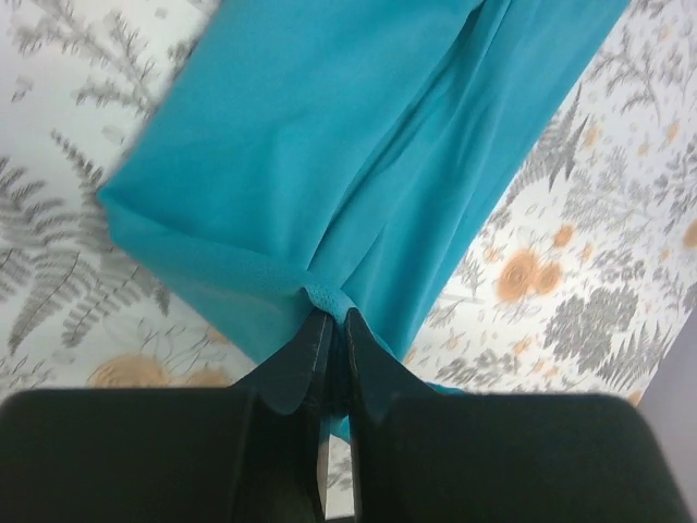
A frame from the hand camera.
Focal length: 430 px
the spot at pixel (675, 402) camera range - 55.9 cm.
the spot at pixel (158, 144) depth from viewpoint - 18.6 cm.
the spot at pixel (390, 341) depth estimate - 28.5 cm.
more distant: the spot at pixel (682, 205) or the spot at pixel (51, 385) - The spot at pixel (682, 205).
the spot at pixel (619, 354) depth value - 48.9 cm.
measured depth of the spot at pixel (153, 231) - 19.2 cm.
